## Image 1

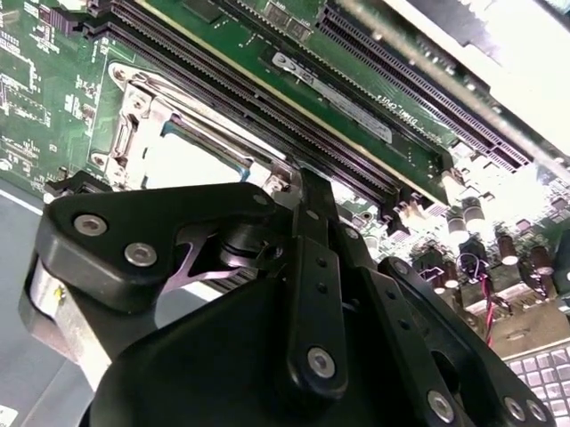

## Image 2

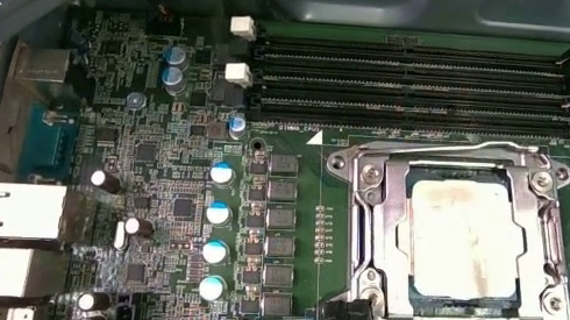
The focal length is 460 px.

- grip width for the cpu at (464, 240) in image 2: 4.5 centimetres
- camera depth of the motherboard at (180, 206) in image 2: 17.6 centimetres
